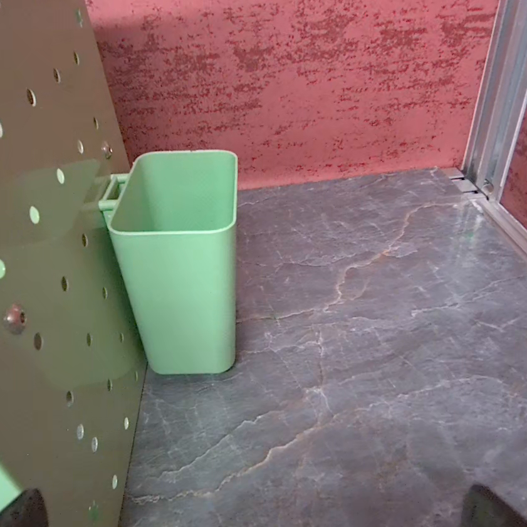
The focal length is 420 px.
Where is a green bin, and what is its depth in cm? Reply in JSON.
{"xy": [167, 205], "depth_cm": 27.4}
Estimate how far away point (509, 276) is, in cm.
31.2
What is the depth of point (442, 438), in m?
0.222
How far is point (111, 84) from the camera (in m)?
0.412
